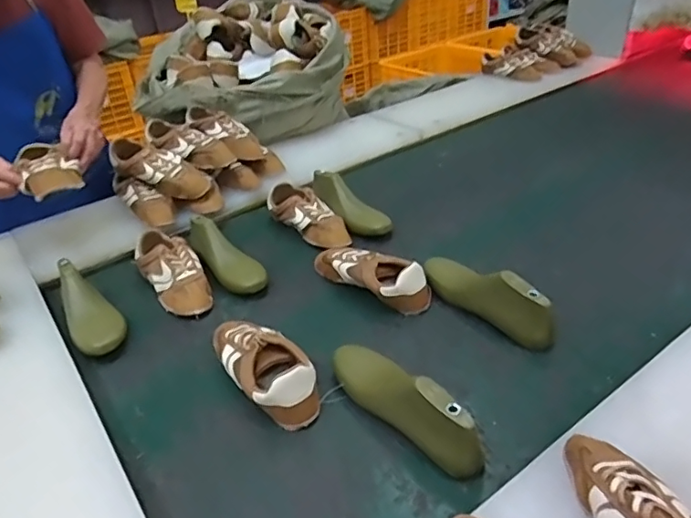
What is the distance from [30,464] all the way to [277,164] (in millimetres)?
870

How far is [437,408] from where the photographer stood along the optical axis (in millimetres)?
640

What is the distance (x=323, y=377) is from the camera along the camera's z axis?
80.4 centimetres

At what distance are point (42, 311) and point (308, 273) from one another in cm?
47.3

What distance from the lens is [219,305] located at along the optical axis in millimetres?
974

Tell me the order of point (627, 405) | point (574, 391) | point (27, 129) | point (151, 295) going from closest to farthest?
point (627, 405) < point (574, 391) < point (151, 295) < point (27, 129)

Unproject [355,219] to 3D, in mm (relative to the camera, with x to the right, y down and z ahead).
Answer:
(21, -84, 1144)

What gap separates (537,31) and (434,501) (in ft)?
6.10

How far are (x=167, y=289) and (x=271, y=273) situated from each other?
196 mm

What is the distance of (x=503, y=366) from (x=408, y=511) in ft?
0.89

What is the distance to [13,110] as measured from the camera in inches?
44.00

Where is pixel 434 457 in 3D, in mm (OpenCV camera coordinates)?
(107, 238, 664)

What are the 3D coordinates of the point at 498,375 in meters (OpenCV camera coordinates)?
(0.219, 0.166, 0.790)

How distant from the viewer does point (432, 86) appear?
2082 millimetres

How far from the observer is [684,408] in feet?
2.24

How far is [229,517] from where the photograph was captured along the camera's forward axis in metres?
0.63

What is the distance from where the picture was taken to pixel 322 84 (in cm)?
147.9

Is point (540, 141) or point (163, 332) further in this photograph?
point (540, 141)

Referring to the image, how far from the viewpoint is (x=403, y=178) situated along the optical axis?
1.47 m

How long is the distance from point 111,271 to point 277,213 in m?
0.36

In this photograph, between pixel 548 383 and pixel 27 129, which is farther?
pixel 27 129

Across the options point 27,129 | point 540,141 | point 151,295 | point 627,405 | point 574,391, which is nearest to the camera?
point 627,405

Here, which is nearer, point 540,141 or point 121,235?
point 121,235
